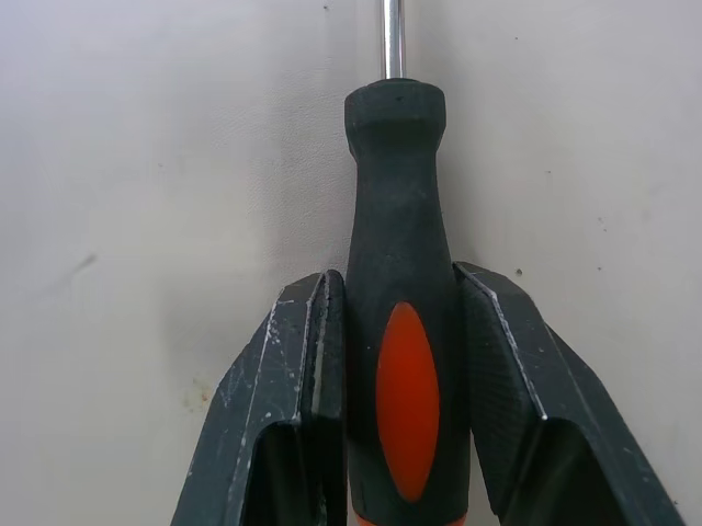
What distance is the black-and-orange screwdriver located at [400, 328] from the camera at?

The black-and-orange screwdriver located at [400, 328] sits about 7.7 centimetres away.

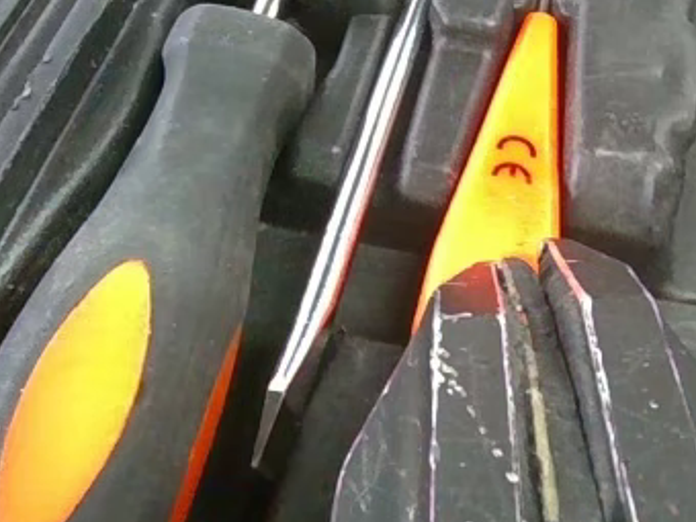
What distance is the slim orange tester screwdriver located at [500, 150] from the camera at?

The slim orange tester screwdriver located at [500, 150] sits about 10.6 centimetres away.

